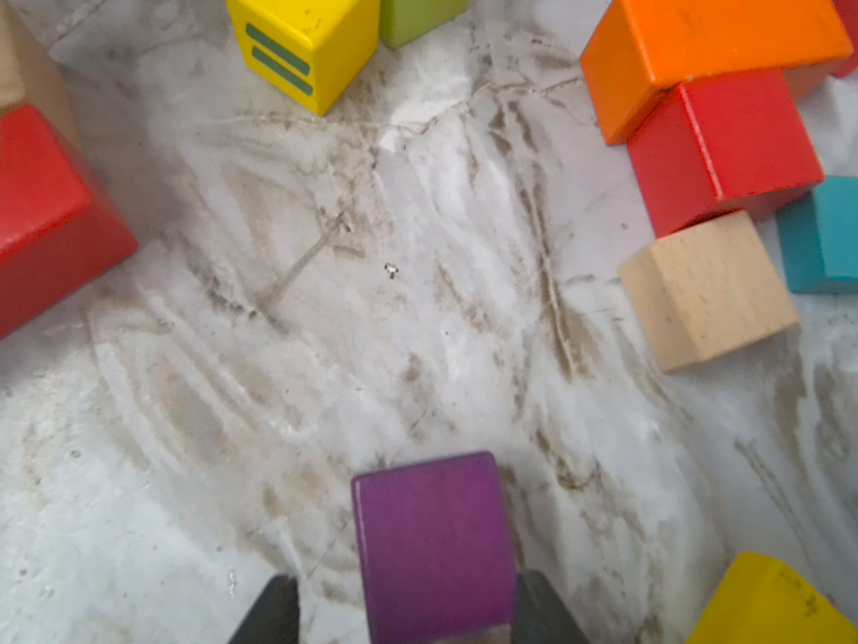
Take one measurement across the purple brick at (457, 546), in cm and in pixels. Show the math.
Actual span ≈ 2.9 cm
Edge pixels: (361, 564), (510, 537)
Span in pixels = √((510 - 361)² + (564 - 537)²) = 151 px
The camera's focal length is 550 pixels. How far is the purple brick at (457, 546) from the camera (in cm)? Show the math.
Depth = focal length × actual span / span in pixels = 550 × 2.9 / 151 = 10.6 cm
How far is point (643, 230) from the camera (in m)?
0.16
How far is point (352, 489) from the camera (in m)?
0.11
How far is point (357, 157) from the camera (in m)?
0.15
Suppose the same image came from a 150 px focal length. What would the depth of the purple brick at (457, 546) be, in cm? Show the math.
Depth = focal length × actual span / span in pixels = 150 × 2.9 / 151 = 2.9 cm
